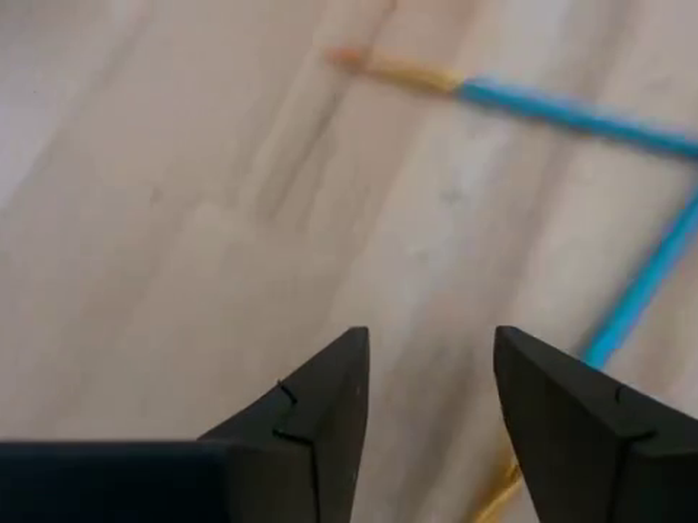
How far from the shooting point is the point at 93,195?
0.13 metres

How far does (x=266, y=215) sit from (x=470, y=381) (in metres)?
0.07

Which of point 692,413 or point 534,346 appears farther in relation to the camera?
point 692,413

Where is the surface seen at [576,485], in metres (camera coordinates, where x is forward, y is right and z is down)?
(0.067, 0.034, 0.033)

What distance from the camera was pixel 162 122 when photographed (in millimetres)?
136

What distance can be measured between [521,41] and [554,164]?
40 mm

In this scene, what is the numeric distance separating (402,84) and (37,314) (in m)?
0.12

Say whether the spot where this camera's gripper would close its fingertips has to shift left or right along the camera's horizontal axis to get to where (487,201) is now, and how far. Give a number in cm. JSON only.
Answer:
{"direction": "right", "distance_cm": 2.0}

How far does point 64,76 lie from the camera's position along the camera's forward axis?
13.9cm

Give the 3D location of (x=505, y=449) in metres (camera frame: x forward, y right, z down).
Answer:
(0.119, 0.041, 0.049)

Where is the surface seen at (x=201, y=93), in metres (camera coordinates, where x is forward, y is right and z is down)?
(0.137, -0.042, -0.048)

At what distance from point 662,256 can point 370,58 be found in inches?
3.97

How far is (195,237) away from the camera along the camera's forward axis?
0.13 meters

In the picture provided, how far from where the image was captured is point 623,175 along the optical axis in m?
0.13

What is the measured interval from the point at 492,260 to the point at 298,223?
54 mm

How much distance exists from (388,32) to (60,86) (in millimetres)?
95

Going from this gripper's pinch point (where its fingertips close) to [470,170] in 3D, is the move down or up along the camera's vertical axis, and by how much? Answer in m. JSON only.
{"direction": "up", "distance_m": 0.045}

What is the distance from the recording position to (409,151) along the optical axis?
0.436 feet

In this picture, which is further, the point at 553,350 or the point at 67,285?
the point at 67,285

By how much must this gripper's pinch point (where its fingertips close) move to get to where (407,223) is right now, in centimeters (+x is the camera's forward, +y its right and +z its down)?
(2.2, -0.2, -3.0)

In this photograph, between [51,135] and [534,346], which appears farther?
[51,135]

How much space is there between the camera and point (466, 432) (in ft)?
0.39

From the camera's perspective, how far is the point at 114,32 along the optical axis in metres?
0.14

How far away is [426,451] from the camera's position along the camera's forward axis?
0.12 meters

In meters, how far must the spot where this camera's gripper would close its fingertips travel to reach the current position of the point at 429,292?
0.02
